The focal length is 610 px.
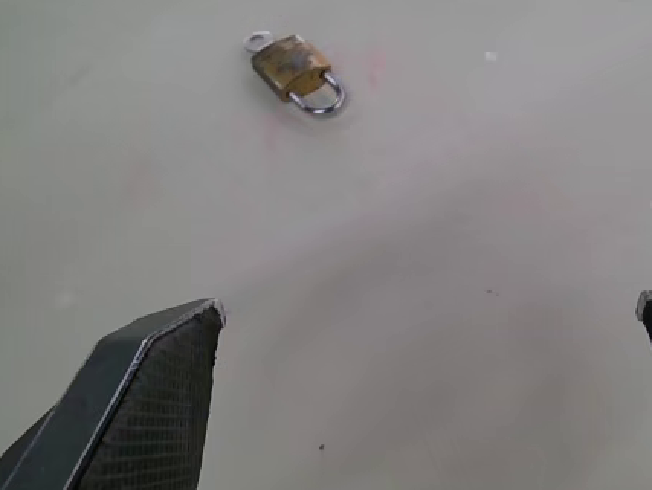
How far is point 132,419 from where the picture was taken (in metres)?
0.067

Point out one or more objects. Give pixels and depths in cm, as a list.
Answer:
- padlock (296, 66): 24.2 cm

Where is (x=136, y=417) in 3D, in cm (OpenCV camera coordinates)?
(-2.1, 1.9, 6.8)

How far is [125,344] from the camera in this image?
0.074m

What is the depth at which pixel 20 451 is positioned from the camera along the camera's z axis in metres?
0.062

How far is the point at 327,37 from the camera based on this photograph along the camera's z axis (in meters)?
0.260

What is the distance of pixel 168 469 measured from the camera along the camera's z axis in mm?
75

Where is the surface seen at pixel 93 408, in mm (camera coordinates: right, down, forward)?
(-24, 17, 65)

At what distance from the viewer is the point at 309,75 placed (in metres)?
0.241

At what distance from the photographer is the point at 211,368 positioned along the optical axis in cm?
9.6

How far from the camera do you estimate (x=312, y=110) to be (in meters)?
0.237
